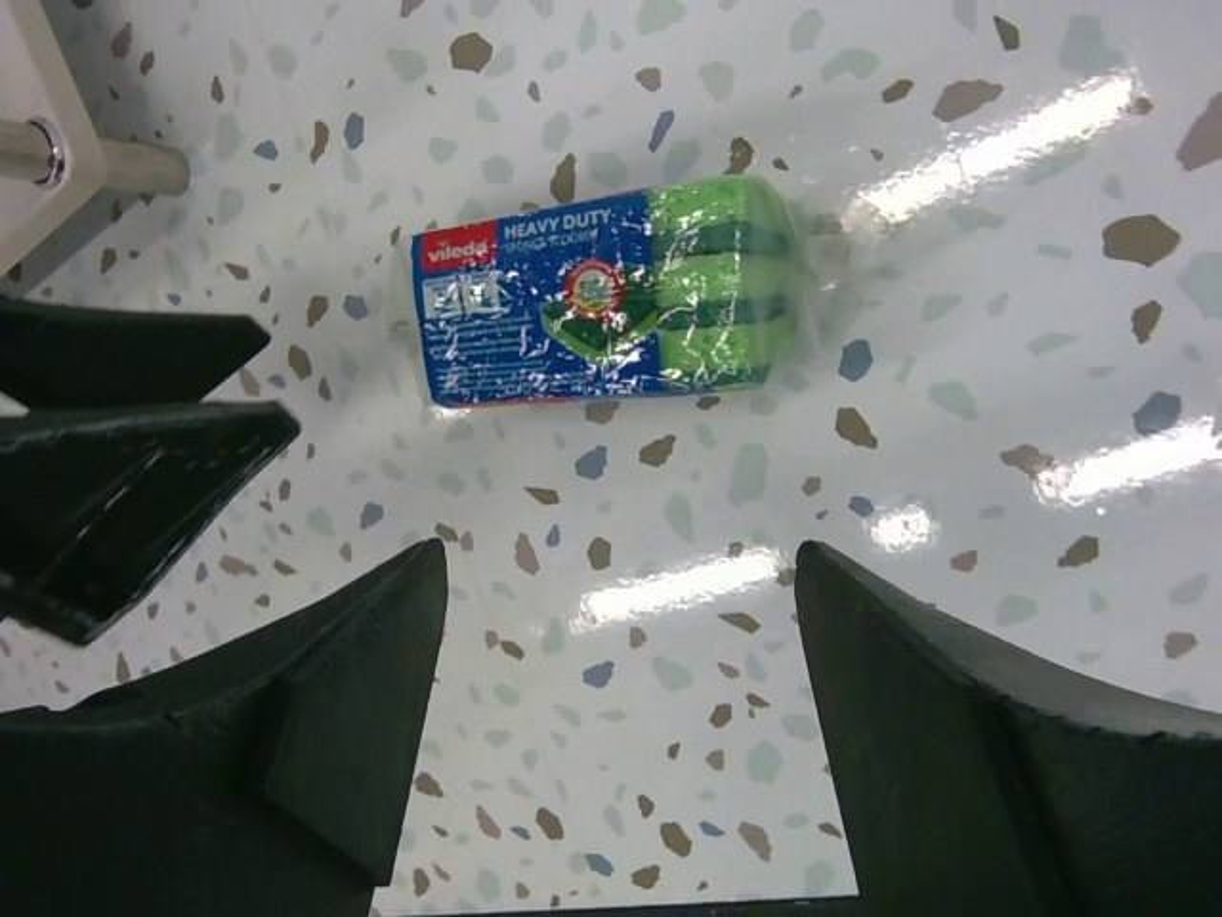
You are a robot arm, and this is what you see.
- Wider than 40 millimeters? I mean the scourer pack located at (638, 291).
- yes
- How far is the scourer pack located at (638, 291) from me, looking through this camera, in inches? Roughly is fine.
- About 9 inches.
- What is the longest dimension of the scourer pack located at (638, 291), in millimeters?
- My estimate is 138 millimeters.
